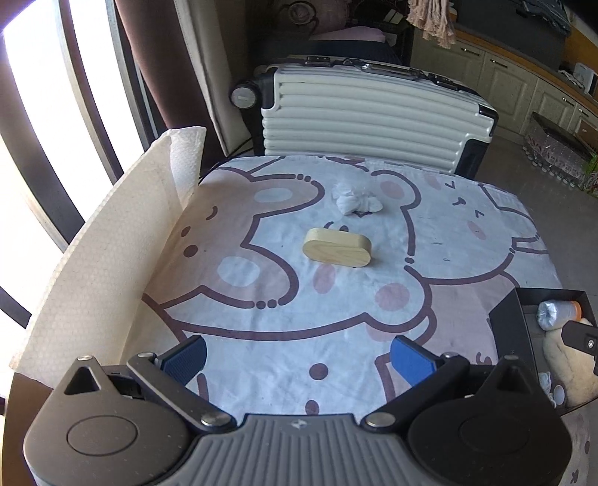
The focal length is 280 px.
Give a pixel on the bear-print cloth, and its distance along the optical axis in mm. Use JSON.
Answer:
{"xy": [262, 284], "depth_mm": 370}

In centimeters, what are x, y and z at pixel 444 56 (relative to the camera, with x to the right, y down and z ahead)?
(66.5, -98.5, 84.3)

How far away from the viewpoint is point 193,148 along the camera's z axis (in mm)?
430

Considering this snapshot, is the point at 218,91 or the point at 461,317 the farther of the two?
the point at 218,91

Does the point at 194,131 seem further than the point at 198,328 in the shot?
Yes

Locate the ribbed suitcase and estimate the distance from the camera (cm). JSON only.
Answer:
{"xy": [370, 116], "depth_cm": 45.2}

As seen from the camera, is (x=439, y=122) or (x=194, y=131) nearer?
(x=194, y=131)

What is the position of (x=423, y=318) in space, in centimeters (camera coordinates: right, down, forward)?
(16.1, 5.8, 33.3)

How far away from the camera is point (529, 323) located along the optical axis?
0.31 metres

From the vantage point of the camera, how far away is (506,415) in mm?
51

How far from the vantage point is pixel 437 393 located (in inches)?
2.82

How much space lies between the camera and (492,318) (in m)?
0.32

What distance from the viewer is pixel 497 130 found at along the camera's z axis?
3.482 feet

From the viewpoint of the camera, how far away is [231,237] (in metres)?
0.42

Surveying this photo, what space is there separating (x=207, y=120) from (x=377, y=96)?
321mm

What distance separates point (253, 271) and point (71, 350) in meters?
0.26

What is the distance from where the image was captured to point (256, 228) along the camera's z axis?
0.43 meters

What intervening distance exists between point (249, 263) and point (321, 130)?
304 millimetres

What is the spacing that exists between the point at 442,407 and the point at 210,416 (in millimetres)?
61
